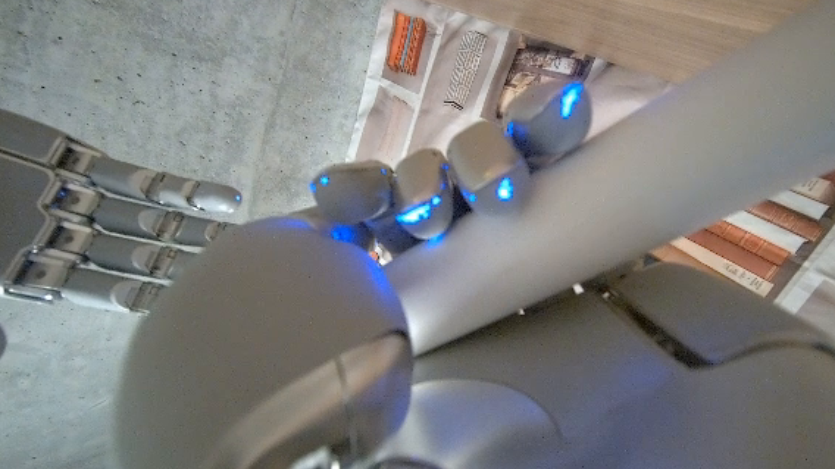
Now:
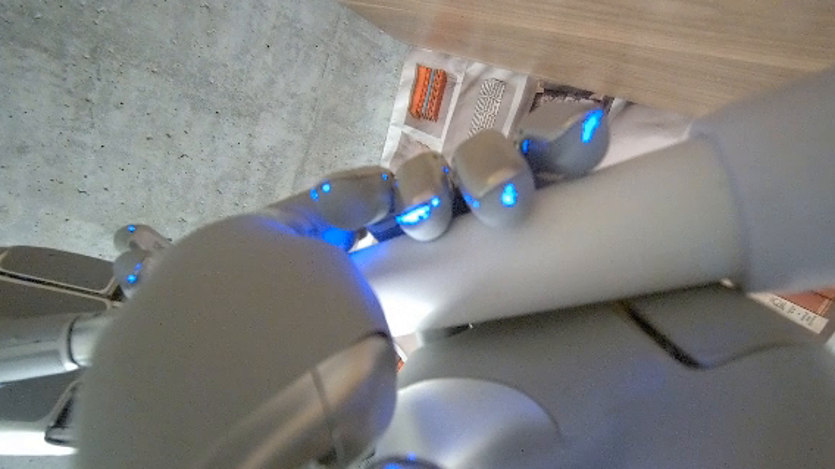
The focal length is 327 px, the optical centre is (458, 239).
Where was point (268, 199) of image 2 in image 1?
[237, 154]
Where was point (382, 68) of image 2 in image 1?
[358, 13]
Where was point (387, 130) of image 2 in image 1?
[363, 83]
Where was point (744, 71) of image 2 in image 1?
[719, 34]
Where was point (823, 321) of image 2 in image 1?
[769, 285]
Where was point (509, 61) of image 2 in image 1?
[491, 12]
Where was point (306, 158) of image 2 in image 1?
[276, 110]
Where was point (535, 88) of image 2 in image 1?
[517, 44]
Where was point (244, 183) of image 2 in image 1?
[210, 134]
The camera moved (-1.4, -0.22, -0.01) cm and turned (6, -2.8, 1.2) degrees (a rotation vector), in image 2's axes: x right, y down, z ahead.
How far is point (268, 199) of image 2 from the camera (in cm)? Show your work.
In image 1: (237, 154)
Lens distortion: small
Without the rotation = (237, 154) rotated by (-6, 2.8, -1.2) degrees = (262, 196)
Parallax in x = 262 - 268 = -6 px, too small to triangulate
Depth by eye ≈ 81.9 cm
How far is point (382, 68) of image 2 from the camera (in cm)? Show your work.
In image 1: (358, 13)
Lens distortion: small, but non-square pixels can throw off triangulation
Depth by eye ≈ 85.5 cm
